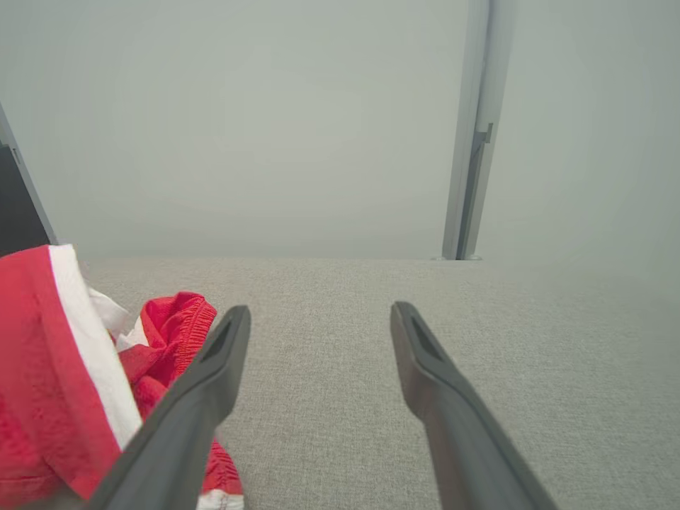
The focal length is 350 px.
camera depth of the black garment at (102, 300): no black garment in view
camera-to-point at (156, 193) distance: 30 inches
